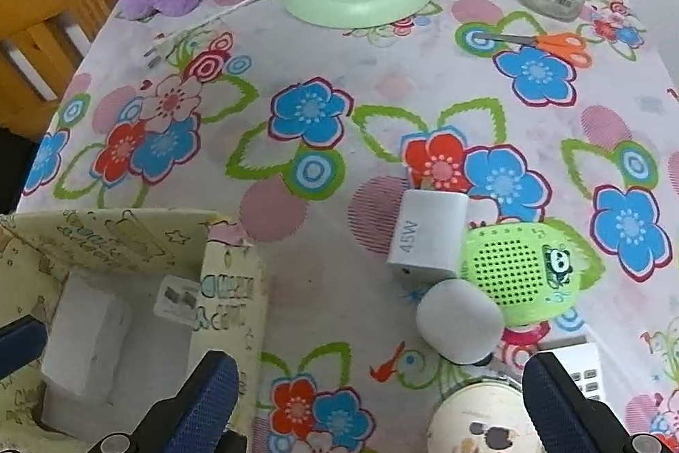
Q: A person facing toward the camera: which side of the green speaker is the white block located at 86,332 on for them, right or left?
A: right
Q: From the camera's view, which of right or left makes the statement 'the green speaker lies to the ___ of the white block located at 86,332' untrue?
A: left
